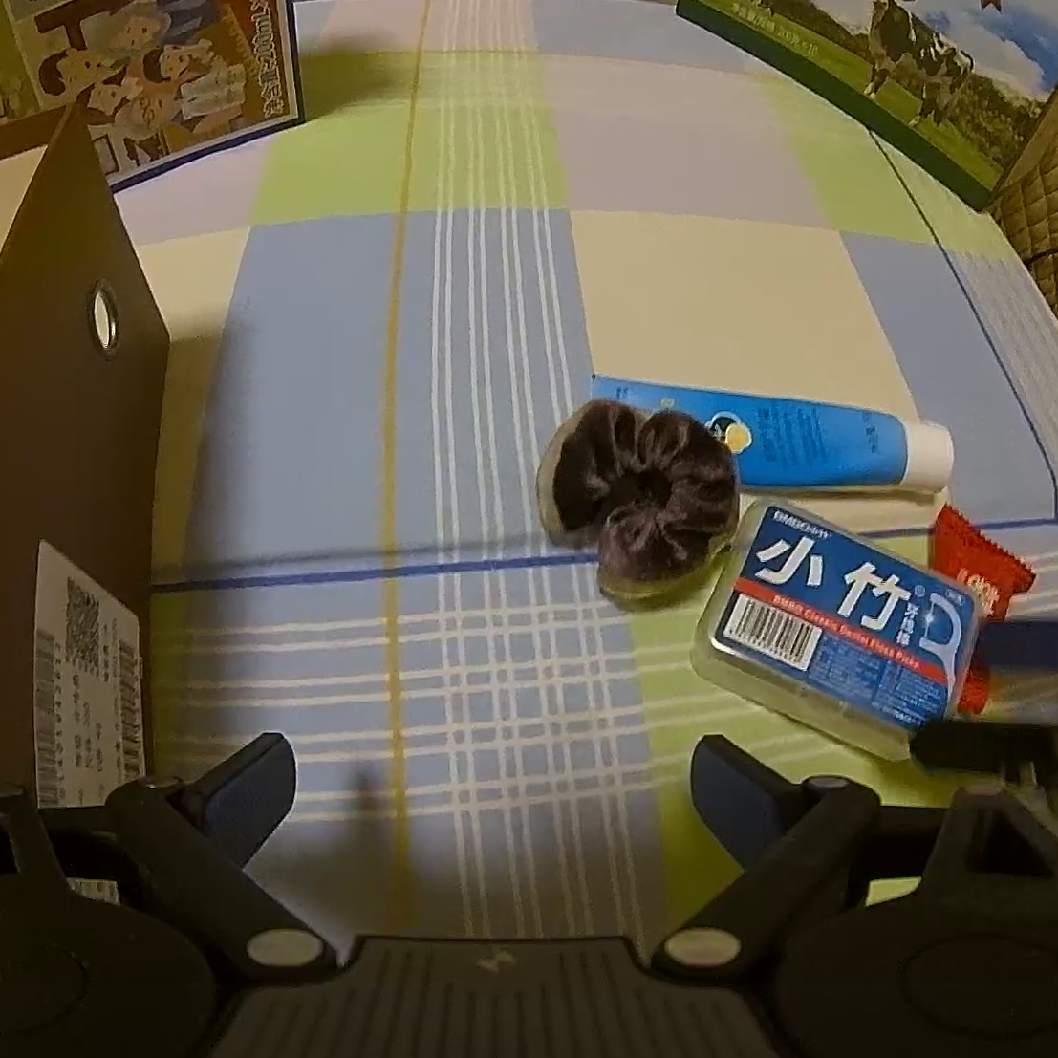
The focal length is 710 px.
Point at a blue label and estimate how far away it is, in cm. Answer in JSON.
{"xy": [823, 609], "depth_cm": 19.2}
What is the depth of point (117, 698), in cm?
17.3
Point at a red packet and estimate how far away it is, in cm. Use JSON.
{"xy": [966, 557], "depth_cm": 22.2}
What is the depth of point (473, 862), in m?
0.194
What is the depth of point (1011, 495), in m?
0.256
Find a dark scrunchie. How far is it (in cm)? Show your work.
Position in the image: (647, 480)
Endpoints: (552, 480), (737, 510)
Apparent size = √((737 - 552)² + (510 - 480)²) = 187 px
Actual size ≈ 5.7 cm
Distance from the camera = focal length · actual size / apparent size = 710 · 5.7 / 187 = 21.6 cm
